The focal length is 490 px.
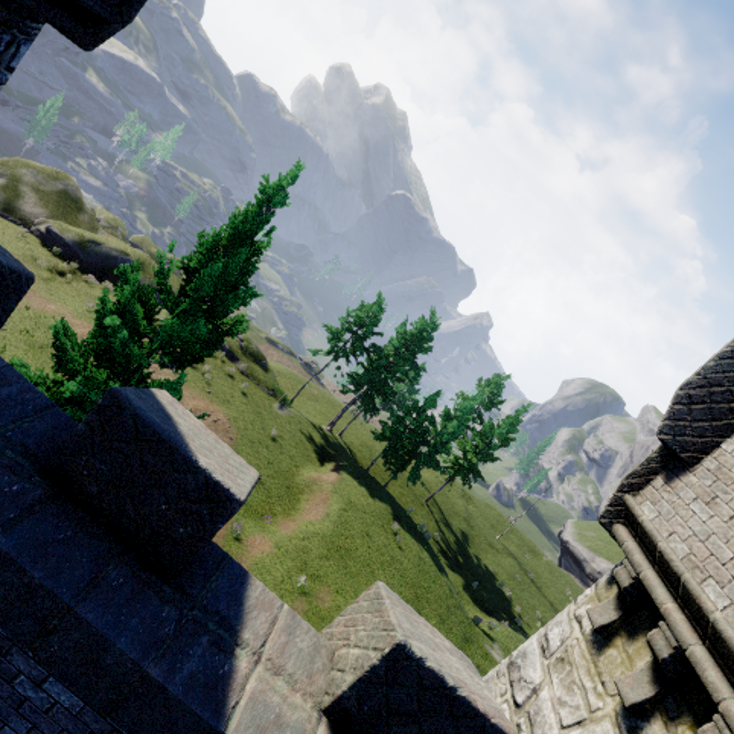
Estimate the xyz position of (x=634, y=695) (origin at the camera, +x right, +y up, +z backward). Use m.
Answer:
(2.64, -3.20, -4.84)

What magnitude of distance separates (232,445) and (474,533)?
28.8 m

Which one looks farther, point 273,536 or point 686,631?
point 273,536

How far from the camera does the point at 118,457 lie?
13.1 ft

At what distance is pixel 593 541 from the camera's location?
68.3 meters

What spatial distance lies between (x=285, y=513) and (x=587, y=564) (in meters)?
52.5

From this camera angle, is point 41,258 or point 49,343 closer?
point 49,343

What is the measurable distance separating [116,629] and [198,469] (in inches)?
45.4

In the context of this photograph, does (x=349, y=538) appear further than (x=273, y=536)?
Yes

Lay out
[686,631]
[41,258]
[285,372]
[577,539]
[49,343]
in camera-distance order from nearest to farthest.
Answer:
[686,631], [49,343], [41,258], [285,372], [577,539]

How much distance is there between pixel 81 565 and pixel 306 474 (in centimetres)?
3085

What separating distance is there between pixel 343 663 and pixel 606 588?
3727 mm

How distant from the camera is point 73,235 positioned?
1565 inches

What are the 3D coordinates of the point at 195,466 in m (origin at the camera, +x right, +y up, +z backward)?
(-1.30, -0.75, -3.92)

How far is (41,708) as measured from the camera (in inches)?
151

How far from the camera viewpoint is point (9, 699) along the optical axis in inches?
152

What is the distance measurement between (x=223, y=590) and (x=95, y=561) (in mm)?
1095

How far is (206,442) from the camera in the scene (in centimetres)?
458

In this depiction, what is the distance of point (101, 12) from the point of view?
572cm

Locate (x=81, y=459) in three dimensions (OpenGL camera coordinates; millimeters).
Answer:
(-2220, -700, -4060)

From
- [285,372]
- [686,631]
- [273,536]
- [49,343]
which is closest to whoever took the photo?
[686,631]

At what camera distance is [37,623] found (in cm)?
366

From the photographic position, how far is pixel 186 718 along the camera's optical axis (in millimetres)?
3663
